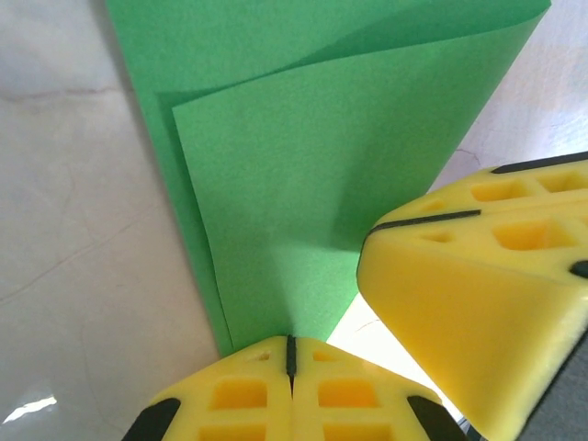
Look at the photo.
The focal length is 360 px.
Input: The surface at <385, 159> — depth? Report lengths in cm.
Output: 7.9 centimetres
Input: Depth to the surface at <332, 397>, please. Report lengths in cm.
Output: 7.1 centimetres
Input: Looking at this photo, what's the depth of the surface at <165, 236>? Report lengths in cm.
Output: 6.2 centimetres
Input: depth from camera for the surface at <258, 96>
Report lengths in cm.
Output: 5.8 centimetres
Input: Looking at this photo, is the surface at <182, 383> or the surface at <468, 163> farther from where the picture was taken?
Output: The surface at <468, 163>
